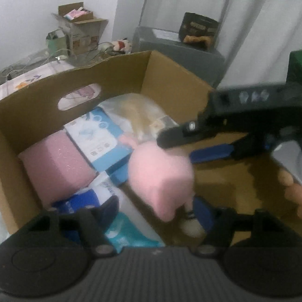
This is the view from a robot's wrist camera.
**Question:** If I'm looking through this camera, how far away is the point at <133, 14>, in centimeters? A rough figure will do. Format: JSON
**Answer:** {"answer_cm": 114}

**Question:** For this image, determine the depth of the cardboard box at <38, 97>. Answer in centimeters. A rough figure will do. Format: JSON
**Answer:** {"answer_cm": 18}

**Question:** Looking at this photo, is the pink block at <56, 167> farther from the camera than the pink plush at <161, 179>? Format: JSON
**Answer:** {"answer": true}

